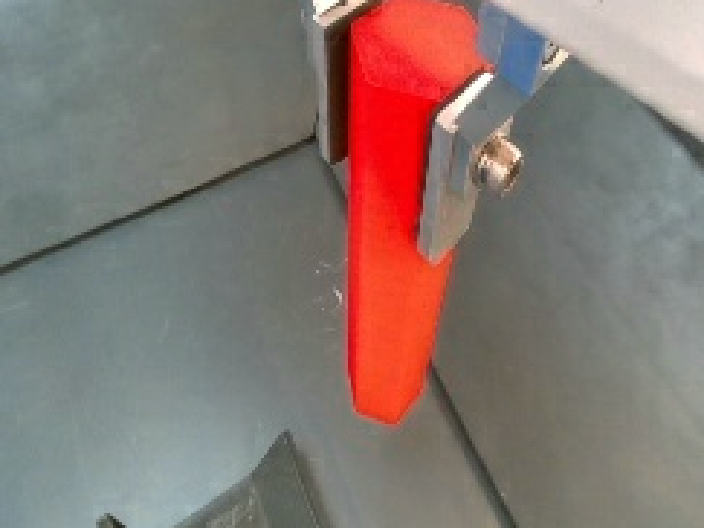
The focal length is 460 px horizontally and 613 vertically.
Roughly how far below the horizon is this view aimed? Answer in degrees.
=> 55°
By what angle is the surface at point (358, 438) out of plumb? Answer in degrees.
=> 90°
